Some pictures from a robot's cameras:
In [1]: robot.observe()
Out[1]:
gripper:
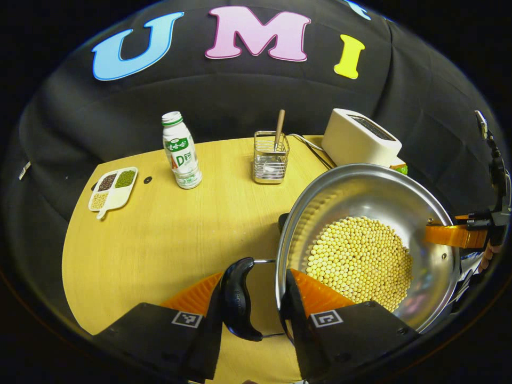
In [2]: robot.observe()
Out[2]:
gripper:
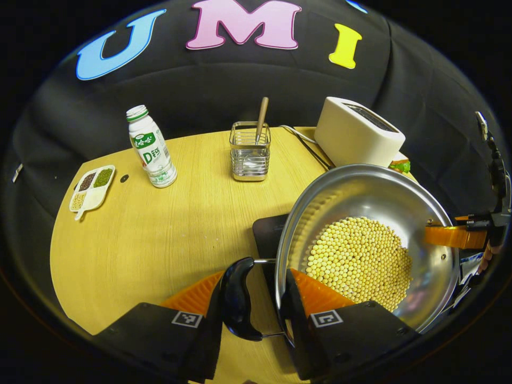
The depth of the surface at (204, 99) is 0.485m.
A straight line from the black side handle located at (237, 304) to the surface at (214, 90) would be 0.617m long.
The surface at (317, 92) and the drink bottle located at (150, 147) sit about 0.627m from each other.
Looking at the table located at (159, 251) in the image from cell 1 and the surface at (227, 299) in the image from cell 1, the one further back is the table located at (159, 251) in the image from cell 1.
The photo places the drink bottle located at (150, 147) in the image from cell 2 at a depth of 0.258m.
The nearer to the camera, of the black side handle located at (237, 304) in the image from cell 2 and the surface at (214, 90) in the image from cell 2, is the black side handle located at (237, 304) in the image from cell 2.
